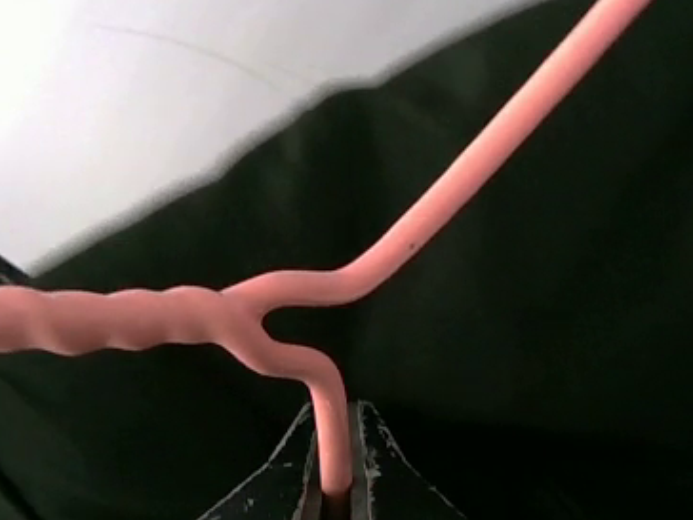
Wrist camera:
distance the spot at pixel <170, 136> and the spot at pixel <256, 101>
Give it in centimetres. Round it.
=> 8 cm
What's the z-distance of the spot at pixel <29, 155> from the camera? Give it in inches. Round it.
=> 24 in
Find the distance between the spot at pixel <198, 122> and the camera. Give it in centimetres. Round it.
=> 62 cm
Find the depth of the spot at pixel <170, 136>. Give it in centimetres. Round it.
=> 62 cm
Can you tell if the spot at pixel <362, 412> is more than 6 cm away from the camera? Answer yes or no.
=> Yes
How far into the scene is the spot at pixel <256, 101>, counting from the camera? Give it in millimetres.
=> 616 mm
